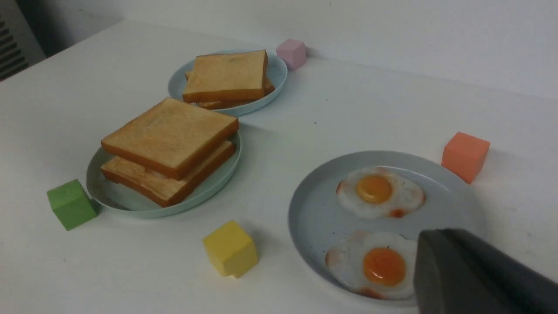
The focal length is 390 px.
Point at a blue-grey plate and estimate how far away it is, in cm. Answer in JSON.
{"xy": [276, 73], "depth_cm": 62.9}
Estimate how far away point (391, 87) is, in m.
0.582
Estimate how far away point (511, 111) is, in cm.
51.0
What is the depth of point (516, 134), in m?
0.477
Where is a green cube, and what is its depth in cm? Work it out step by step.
Location: (70, 204)
Edge pixels: (61, 185), (80, 224)
Size in pixels = √((80 - 61)² + (224 - 185)²) = 43 px
Real size ≈ 4.7 cm
Depth = focal length · real size / size in pixels = 390 · 4.7 / 43 = 42.6 cm
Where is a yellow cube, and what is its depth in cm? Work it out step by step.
Location: (229, 245)
Edge pixels: (216, 229), (245, 271)
Size in pixels = √((245 - 216)² + (271 - 229)²) = 51 px
Real size ≈ 4.8 cm
Depth = focal length · real size / size in pixels = 390 · 4.8 / 51 = 36.7 cm
